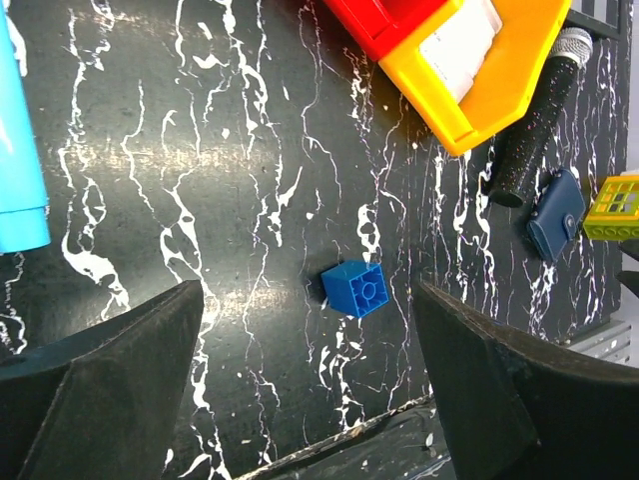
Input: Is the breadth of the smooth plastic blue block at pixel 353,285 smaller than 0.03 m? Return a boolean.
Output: false
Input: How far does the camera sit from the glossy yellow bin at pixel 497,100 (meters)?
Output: 0.351
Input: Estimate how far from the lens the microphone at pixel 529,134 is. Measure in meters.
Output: 0.425
